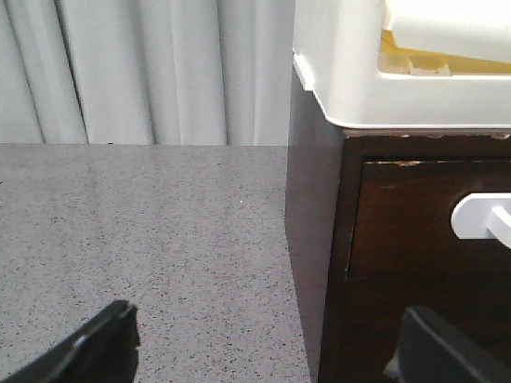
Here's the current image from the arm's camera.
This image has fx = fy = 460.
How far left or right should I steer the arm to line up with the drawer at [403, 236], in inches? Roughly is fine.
3 inches right

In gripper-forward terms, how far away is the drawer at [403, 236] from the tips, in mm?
149 millimetres

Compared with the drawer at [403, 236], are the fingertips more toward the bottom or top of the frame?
bottom

